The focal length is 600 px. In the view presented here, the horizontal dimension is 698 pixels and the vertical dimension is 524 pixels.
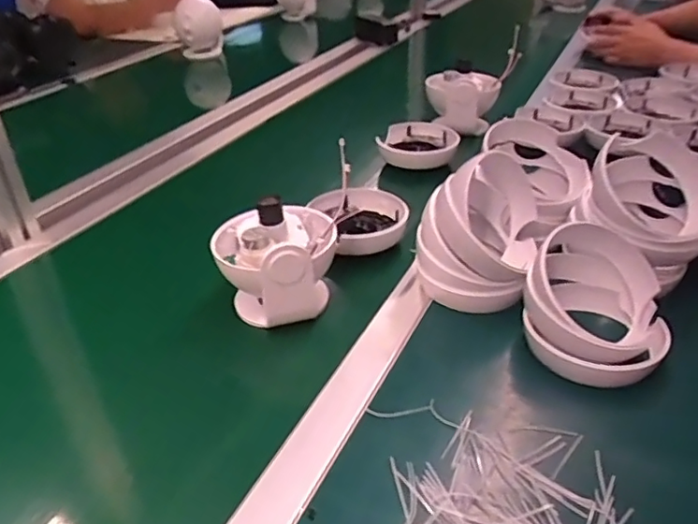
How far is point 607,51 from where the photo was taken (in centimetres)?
148.9

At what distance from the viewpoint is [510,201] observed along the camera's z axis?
620 mm

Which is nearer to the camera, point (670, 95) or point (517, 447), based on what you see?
point (517, 447)

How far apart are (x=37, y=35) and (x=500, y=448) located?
1.39m

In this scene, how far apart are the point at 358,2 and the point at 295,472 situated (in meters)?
2.60

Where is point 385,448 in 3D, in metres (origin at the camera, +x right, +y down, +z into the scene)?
(0.027, 0.138, 0.442)

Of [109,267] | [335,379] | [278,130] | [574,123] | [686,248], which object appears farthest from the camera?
[278,130]

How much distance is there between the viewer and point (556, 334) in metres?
0.50

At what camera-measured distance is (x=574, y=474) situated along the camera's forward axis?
16.41 inches

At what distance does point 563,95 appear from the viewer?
109.2 cm

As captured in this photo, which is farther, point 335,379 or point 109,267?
point 109,267

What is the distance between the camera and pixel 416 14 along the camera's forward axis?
1917mm

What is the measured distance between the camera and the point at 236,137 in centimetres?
103.1

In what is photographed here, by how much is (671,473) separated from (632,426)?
0.04 meters

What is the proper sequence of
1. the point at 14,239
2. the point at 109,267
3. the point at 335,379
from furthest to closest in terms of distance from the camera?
the point at 109,267 > the point at 14,239 > the point at 335,379

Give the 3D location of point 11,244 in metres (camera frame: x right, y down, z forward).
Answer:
(-0.406, -0.021, 0.718)

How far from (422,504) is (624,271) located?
30.4cm

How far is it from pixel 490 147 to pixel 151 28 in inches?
53.94

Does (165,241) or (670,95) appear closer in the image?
(165,241)

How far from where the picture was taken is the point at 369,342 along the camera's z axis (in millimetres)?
524

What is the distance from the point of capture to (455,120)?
1.00 m

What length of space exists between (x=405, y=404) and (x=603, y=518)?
21.1 cm

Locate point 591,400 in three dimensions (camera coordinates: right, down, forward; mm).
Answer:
(198, 113, 486)
